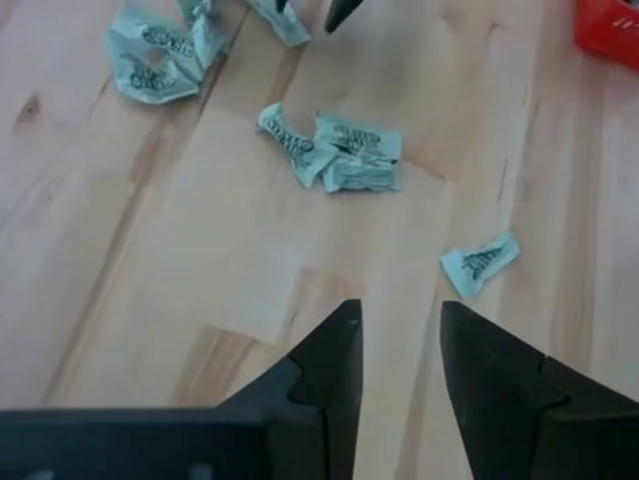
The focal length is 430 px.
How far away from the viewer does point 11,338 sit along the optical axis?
227 mm

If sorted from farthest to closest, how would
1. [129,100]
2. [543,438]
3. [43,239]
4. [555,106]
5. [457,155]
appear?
[555,106] > [457,155] > [129,100] > [43,239] > [543,438]

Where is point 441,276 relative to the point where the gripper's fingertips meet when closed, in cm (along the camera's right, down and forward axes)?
(5.9, 0.4, 16.9)

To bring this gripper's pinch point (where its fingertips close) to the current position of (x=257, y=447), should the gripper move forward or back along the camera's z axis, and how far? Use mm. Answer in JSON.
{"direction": "back", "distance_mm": 72}

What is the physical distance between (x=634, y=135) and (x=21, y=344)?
1.494 feet

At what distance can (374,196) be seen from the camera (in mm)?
283

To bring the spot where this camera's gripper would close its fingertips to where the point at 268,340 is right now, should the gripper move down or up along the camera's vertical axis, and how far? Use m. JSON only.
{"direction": "down", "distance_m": 0.037}

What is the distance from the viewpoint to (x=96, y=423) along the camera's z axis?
1.45 inches

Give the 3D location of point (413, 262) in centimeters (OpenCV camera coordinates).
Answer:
(6.1, 1.4, 27.6)

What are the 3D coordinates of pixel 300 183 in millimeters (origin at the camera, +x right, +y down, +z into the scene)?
(-11, -36, 276)

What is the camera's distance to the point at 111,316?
23.7 centimetres

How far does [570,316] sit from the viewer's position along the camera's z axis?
286 mm

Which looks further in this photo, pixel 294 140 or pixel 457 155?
pixel 457 155

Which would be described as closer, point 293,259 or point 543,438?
point 543,438

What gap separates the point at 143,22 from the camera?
271 mm

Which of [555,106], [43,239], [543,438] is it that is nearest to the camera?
[543,438]

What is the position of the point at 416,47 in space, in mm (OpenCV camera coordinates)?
(74, -146, 322)

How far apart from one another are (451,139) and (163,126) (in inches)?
7.61

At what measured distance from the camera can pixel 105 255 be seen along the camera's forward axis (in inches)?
9.64

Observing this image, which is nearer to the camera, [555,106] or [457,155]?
[457,155]

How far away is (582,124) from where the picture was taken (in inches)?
13.14

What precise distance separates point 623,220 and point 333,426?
1.151ft

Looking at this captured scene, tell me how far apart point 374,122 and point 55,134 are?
192mm

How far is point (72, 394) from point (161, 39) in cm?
20.6

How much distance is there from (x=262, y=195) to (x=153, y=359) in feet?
0.36

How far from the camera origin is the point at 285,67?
0.970ft

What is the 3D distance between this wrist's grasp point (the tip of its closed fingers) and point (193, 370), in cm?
16.4
